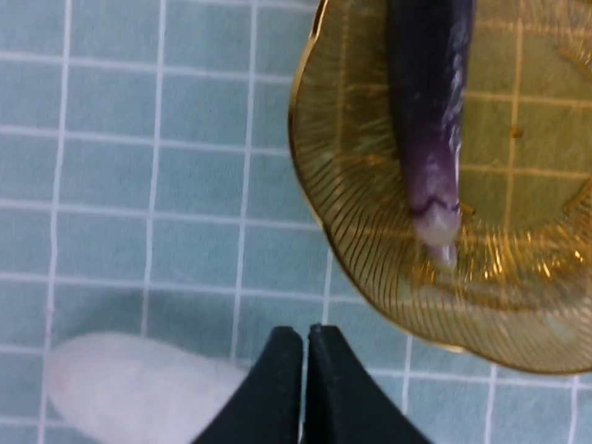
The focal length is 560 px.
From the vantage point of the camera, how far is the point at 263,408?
0.082 metres

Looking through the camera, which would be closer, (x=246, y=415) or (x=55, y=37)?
(x=246, y=415)

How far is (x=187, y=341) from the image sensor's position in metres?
0.294

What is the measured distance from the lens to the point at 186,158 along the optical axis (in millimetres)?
294

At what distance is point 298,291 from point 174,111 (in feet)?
0.378

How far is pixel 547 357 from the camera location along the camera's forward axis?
0.280 metres

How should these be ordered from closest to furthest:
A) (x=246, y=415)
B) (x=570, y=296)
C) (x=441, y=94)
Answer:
(x=246, y=415)
(x=441, y=94)
(x=570, y=296)

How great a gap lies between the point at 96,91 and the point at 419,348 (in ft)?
0.717

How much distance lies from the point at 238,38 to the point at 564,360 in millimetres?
234

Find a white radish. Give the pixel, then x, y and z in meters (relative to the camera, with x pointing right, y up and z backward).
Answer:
[132,383], at (-0.074, -0.073, -0.252)

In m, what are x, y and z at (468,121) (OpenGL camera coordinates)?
(0.093, 0.054, -0.303)

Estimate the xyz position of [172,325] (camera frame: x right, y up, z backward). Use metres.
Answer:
(-0.065, -0.055, -0.294)

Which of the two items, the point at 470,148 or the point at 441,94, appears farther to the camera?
the point at 470,148

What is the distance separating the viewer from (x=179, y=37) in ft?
0.961

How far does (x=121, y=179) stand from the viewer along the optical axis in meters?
0.292

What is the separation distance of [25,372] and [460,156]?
10.07 inches

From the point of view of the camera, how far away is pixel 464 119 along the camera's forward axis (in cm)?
30.3

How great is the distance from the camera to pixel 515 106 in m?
0.304
